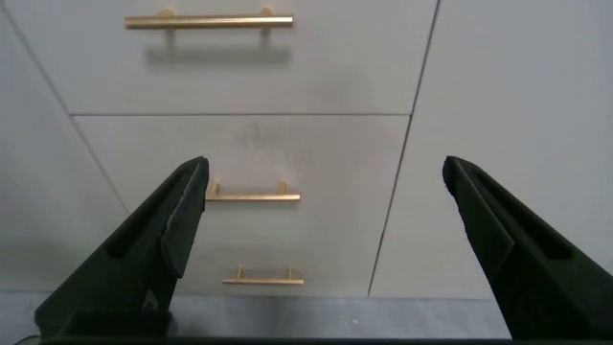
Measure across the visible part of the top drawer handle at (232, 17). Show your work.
Actual span: about 13.9 cm
Edges: (124, 19), (292, 17)
Span in the image = sqrt((292 - 124)^2 + (19 - 17)^2) = 168 px
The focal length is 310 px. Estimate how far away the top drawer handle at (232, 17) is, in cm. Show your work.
Depth = focal length * actual span / span in the image = 310 * 13.9 / 168 = 25.6 cm
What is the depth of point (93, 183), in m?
0.443
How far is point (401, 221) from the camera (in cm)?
50.1
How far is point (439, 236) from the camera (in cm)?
53.1
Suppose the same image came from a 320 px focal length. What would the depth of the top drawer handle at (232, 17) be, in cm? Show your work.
Depth = focal length * actual span / span in the image = 320 * 13.9 / 168 = 26.5 cm
